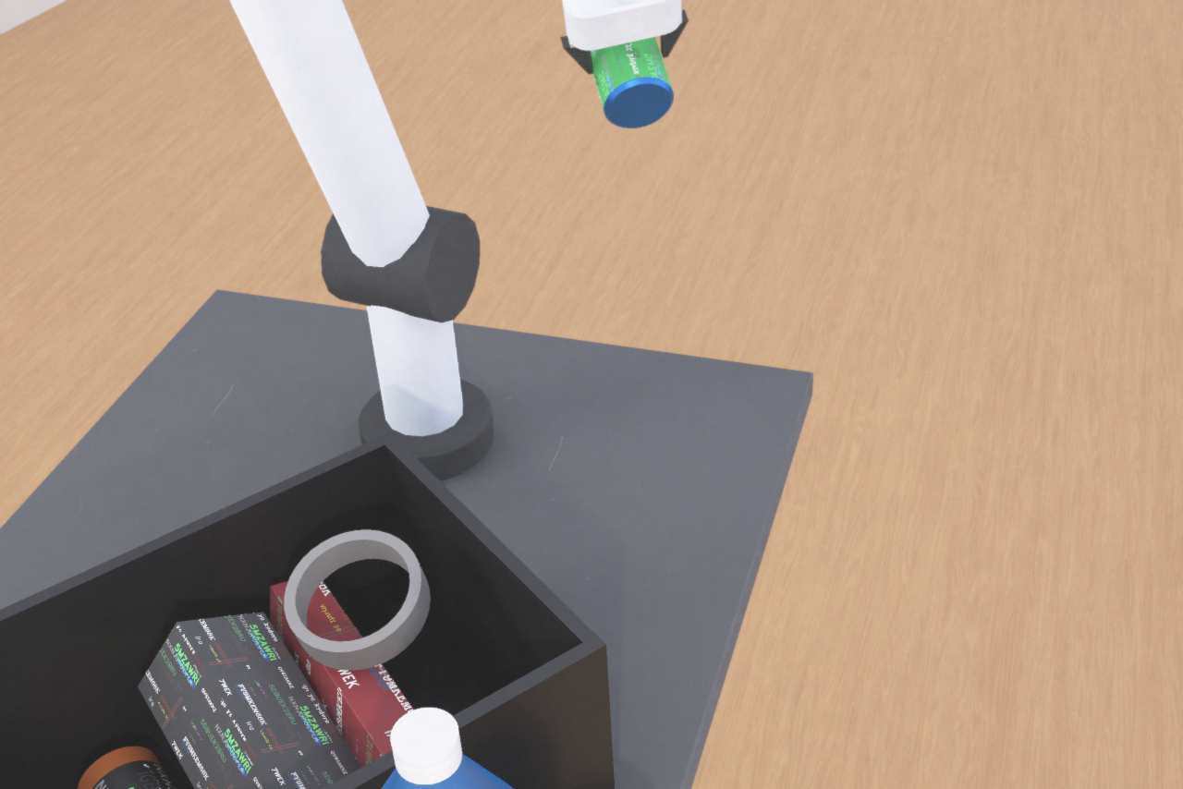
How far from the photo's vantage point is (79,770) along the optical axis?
101.3cm

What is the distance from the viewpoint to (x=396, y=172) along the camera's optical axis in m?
1.09

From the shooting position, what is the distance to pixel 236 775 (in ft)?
2.92

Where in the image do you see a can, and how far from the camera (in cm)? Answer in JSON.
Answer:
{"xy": [632, 83], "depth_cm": 148.4}

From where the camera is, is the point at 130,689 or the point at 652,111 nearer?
the point at 130,689

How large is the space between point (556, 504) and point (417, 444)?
13.0 centimetres

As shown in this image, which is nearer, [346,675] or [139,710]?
[346,675]

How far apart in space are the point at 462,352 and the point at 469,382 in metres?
0.10

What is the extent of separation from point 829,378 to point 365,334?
1524 millimetres

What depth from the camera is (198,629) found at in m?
0.94

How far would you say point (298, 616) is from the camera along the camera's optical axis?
0.94m

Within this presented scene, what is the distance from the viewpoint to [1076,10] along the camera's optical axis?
4.11 meters

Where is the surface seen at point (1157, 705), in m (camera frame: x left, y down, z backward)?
(-0.825, 0.453, -2.148)

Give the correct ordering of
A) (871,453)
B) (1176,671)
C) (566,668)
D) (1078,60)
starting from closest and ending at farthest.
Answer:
(566,668) < (1176,671) < (871,453) < (1078,60)

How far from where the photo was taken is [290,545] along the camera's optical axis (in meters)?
1.03

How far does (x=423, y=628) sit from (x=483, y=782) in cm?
45.7

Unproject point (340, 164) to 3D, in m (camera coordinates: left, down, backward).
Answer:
(0.180, -0.165, -1.056)

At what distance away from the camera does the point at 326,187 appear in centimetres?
108.6
